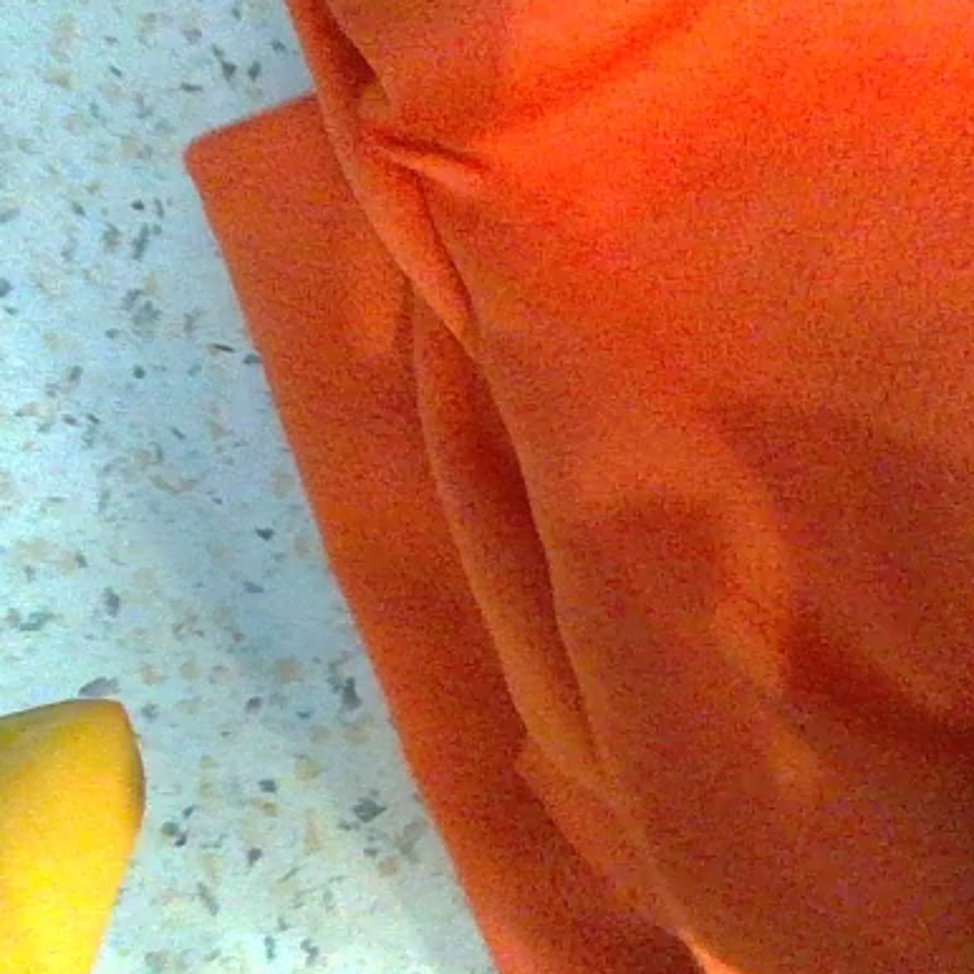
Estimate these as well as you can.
To reach the orange cloth at pixel (798, 251), the hand has to go right.
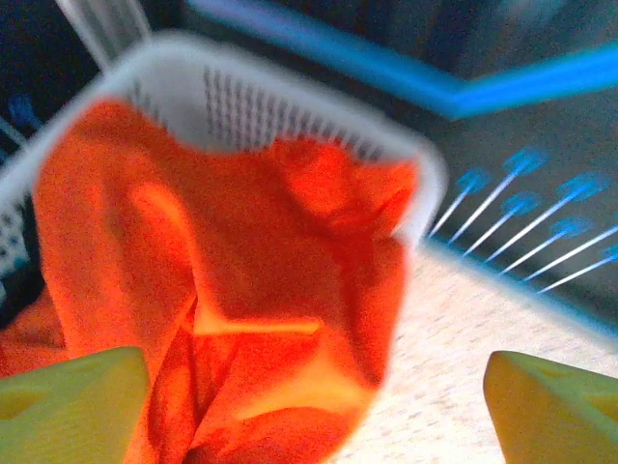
To reach the orange cloth at pixel (249, 268), the hand has to go left.
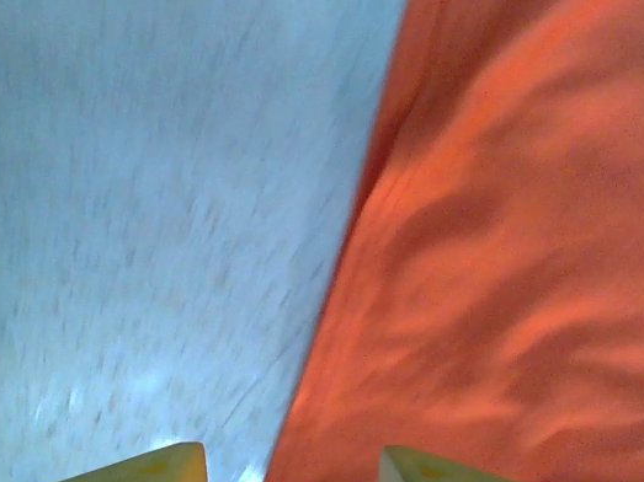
To reach the orange fabric at pixel (499, 331), the hand has to go right.
